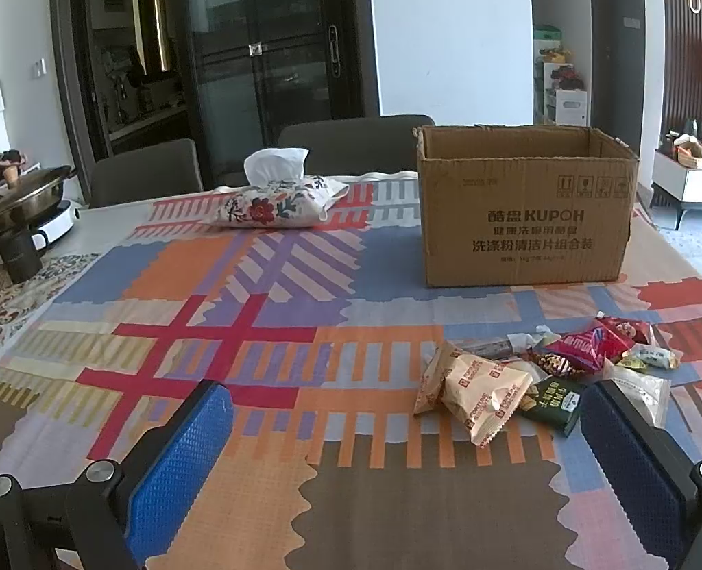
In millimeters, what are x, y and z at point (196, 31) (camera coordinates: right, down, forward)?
(-707, -1072, 1499)

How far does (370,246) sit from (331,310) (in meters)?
0.150

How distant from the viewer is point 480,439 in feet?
0.882

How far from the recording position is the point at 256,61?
155.8cm

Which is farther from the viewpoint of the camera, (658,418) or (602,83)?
(602,83)

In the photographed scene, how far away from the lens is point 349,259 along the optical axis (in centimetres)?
54.8

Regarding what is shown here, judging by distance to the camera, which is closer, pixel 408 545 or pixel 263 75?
pixel 408 545

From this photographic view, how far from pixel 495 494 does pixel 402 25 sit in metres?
1.532

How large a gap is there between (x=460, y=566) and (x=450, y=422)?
119 millimetres

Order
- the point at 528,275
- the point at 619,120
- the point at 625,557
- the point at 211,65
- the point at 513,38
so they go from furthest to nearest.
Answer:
the point at 619,120, the point at 211,65, the point at 513,38, the point at 528,275, the point at 625,557

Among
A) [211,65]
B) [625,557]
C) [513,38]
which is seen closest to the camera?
[625,557]

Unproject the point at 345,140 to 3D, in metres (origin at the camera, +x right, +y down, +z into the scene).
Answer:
(-0.016, -0.323, 0.906)

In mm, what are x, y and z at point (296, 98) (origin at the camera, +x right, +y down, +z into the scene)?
(-244, -770, 1628)

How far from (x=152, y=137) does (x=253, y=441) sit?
8.785 ft

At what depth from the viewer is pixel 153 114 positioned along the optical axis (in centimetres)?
262.7

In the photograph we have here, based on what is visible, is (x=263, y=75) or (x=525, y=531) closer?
(x=525, y=531)

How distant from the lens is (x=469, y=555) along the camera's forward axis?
0.211m

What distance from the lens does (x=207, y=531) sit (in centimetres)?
24.6

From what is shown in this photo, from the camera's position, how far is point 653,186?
2127 mm

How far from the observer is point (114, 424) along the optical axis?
1.116 feet

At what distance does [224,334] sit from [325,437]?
186mm

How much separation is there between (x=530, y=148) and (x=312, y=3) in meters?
1.368

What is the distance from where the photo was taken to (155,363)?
41.3 centimetres
